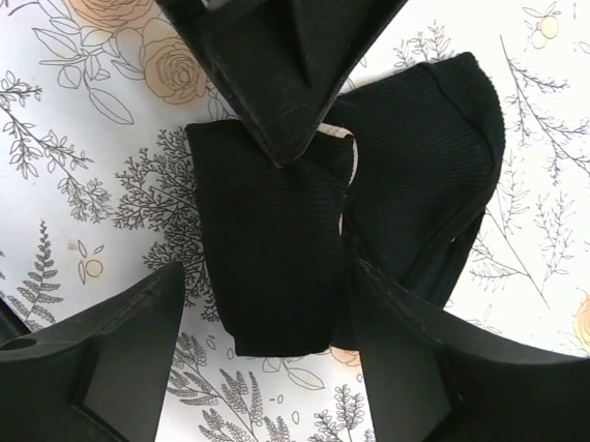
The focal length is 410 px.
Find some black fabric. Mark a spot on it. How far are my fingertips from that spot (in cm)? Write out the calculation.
Where the fingertips would meet: at (266, 271), depth ≈ 14.9 cm
Black fabric: at (428, 128), depth ≈ 17.3 cm
Ahead = object depth - fingertip depth = 17.3 - 14.9 = 2.4 cm
Right of the fingertips ≈ 6.9 cm
Down from the fingertips ≈ -5.7 cm
Distance = sqrt(ahead^2 + right^2 + down^2) = sqrt(2.4^2 + 6.9^2 + (-5.7)^2) = 9.3 cm
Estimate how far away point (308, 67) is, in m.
0.112
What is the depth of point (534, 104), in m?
0.190
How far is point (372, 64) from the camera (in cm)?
17.6
